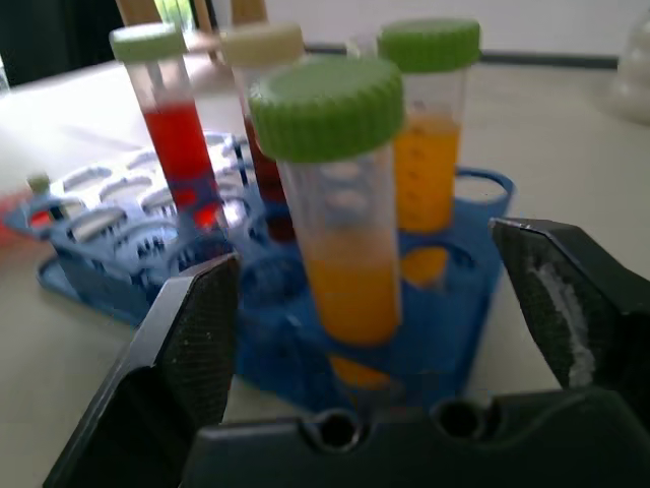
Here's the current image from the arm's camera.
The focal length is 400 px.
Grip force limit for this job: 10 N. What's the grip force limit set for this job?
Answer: 10 N
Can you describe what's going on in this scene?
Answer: A black gripper is reaching toward a blue rack on a pale tabletop. The rack holds several clear capped tubes with coloured liquids in them, some orange and some red. The nearest tube stands between the gripper's jaws.
Is it the case that point (556, 277) lies farther from the camera than point (133, 216)?
Answer: No
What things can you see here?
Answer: Capped tubes of liquid, a blue rack, a pale tabletop and black gripper jaws
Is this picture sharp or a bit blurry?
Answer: A bit blurry
